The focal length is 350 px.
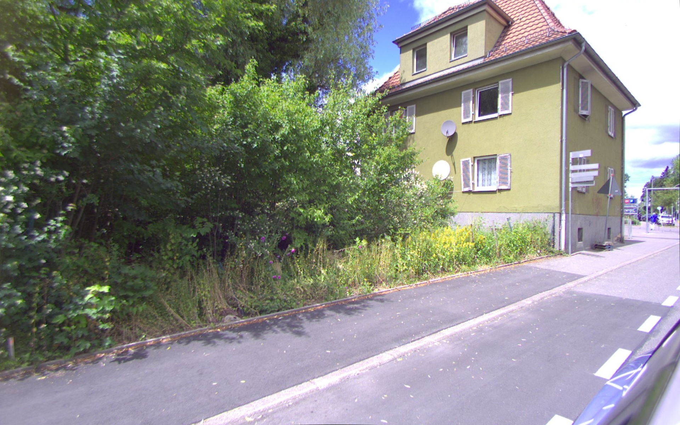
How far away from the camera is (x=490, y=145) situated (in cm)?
1376

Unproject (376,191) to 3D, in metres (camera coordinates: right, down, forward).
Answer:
(1.13, -0.46, 9.66)

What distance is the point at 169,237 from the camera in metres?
5.08

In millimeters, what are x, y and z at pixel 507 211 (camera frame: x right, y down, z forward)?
(6460, 108, 13201)

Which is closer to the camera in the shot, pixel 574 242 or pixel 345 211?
pixel 345 211

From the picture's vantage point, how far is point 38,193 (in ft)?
12.0

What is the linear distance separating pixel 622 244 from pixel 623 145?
16.7 ft

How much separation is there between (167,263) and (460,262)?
6.31 m

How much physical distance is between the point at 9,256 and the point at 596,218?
17670 mm

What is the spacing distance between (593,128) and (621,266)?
6704 mm

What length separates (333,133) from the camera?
6790 millimetres

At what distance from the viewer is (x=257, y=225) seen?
6140mm

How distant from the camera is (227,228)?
662cm

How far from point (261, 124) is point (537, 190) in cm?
1059

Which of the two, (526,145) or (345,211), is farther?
(526,145)

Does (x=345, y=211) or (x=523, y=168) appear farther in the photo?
(x=523, y=168)

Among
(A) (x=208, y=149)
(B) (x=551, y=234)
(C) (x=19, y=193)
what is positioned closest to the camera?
(C) (x=19, y=193)

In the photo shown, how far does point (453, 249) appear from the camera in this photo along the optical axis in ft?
27.1

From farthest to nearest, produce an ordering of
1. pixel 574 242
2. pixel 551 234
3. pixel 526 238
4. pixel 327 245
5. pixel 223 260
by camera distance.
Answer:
pixel 574 242
pixel 551 234
pixel 526 238
pixel 327 245
pixel 223 260

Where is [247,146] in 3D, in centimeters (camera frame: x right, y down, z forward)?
(-147, -99, 585)

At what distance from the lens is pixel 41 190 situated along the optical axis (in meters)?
3.55

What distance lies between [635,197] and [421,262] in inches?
2036

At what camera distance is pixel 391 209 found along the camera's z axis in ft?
26.8
